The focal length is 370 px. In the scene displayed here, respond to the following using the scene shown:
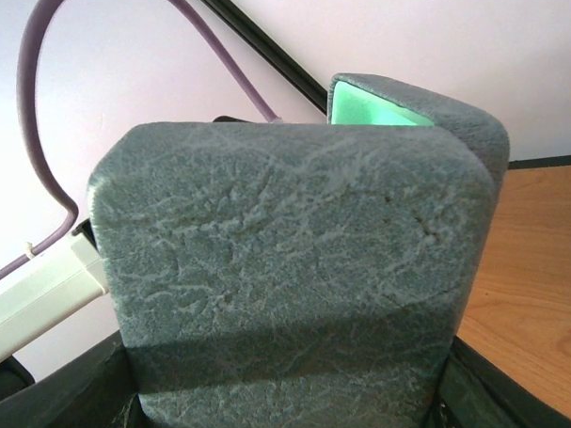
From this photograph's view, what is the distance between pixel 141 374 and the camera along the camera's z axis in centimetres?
7.2

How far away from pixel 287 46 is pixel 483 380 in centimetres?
70.9

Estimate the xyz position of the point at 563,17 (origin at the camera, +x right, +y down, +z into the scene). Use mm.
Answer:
(247, -175, 325)

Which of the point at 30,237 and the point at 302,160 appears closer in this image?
the point at 302,160

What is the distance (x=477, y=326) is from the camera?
37.9 cm

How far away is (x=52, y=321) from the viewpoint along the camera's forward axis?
11.88 inches

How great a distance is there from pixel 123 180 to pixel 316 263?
0.106 feet

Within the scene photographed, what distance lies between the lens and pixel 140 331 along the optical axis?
0.067 metres

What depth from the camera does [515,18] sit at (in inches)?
13.88

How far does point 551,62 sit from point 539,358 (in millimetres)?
286

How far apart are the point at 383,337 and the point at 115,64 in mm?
728

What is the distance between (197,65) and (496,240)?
0.576 metres

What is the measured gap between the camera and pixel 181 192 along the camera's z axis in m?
0.055

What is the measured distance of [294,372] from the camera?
0.233ft

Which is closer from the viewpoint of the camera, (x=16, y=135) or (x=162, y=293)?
(x=162, y=293)

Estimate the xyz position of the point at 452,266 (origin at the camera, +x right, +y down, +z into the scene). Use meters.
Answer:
(0.029, 0.009, 0.063)

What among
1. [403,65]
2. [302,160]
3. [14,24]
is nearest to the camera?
[302,160]

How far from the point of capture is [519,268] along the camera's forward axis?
0.384 m

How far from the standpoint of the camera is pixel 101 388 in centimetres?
6.1

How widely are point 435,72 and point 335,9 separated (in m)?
0.164

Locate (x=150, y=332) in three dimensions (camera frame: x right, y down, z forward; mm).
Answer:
(-25, 22, 67)

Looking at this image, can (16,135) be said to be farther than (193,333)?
Yes

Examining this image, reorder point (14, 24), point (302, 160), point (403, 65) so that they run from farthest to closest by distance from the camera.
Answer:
point (14, 24)
point (403, 65)
point (302, 160)
